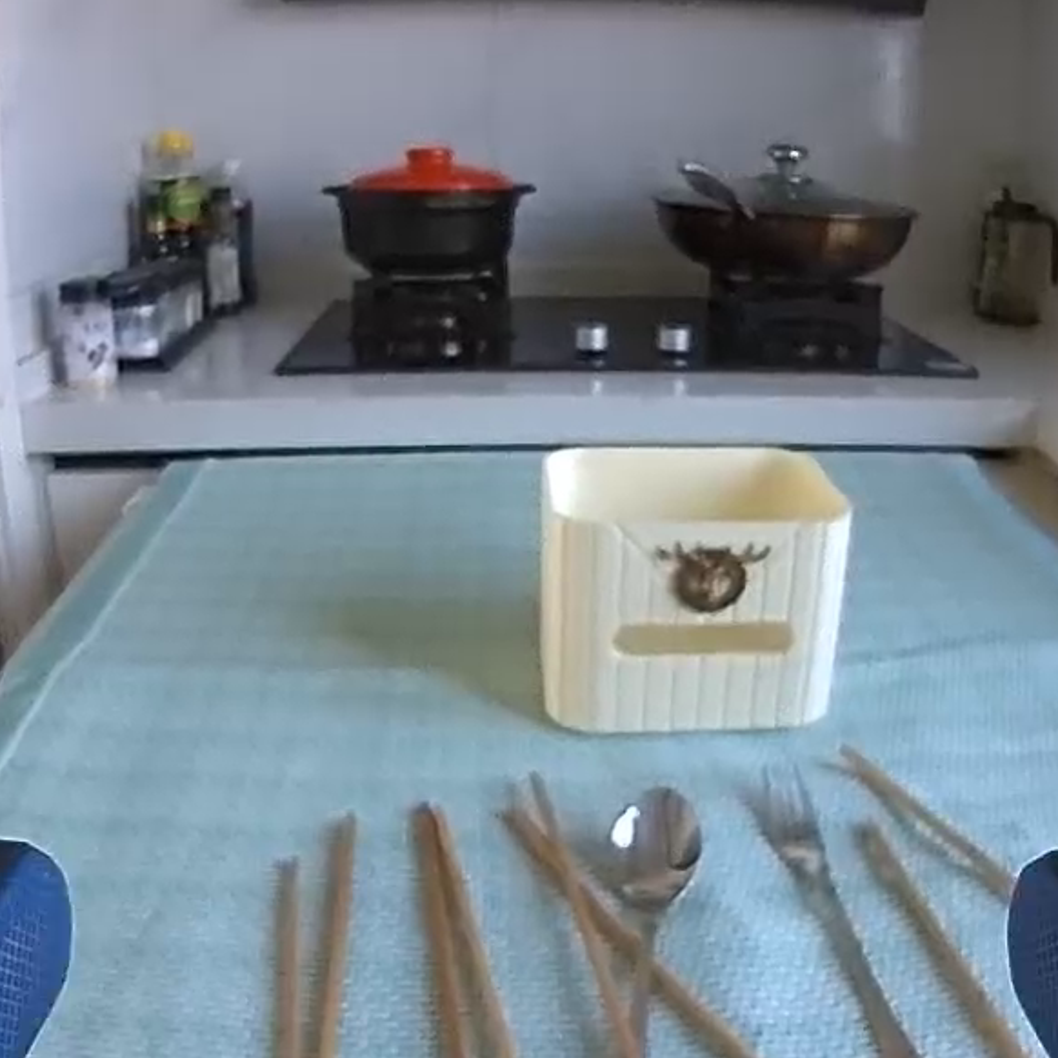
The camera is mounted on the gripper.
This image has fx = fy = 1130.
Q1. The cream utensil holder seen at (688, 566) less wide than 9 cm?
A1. no

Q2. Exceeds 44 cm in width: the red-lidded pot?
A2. no

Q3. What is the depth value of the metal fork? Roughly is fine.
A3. around 53 cm

